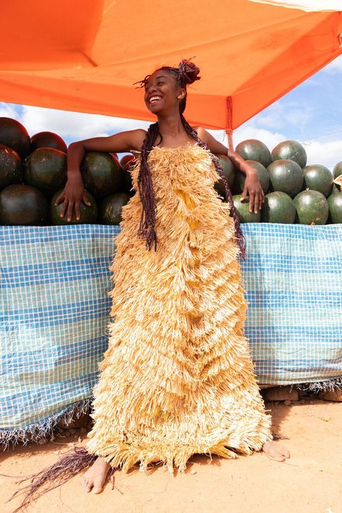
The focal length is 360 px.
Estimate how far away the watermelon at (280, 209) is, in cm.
322.9
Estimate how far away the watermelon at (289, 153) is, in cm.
376.4
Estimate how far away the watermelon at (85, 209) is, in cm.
269.9
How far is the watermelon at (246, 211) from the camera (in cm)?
310.7
